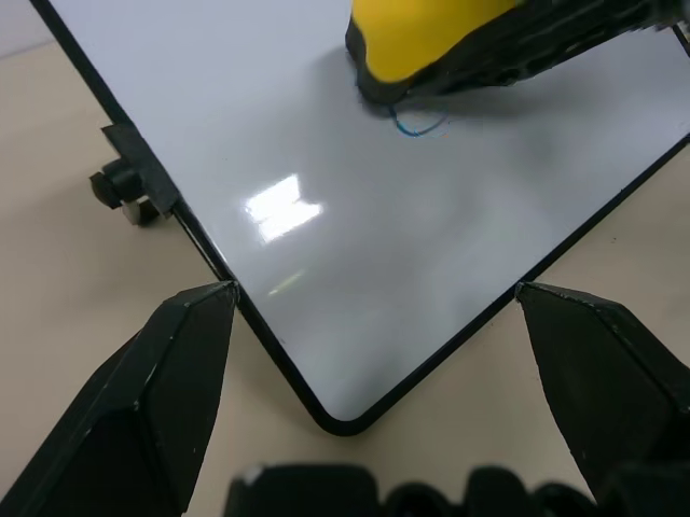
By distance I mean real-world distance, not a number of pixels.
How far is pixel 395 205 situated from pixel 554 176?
7.7cm

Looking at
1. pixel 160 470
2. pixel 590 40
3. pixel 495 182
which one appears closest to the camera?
pixel 160 470

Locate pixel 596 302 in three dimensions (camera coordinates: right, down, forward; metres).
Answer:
(0.047, 0.008, 0.079)

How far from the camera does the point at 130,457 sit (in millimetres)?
61

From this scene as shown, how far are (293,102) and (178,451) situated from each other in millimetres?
124

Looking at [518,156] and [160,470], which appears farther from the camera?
[518,156]

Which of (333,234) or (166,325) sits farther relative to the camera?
(333,234)

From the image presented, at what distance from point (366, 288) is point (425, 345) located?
0.098 feet

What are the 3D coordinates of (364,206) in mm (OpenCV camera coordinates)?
(7, -20, 156)

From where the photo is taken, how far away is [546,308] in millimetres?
95

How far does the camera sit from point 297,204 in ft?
0.49

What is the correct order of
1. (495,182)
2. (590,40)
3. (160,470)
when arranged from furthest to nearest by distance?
(495,182), (590,40), (160,470)

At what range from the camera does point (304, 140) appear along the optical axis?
153 millimetres

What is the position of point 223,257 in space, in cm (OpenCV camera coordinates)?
(-3.9, -0.1, 13.9)

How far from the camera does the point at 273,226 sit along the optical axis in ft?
0.47

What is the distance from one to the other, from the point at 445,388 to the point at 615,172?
129mm

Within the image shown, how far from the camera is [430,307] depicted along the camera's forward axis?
0.515 feet

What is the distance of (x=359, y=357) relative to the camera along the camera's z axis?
14.7 cm

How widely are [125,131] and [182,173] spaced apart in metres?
0.02

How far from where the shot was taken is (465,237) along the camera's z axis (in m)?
0.17

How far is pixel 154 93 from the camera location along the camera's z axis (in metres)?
0.14

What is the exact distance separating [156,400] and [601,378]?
0.07 m

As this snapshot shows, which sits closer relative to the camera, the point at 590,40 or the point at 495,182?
the point at 590,40
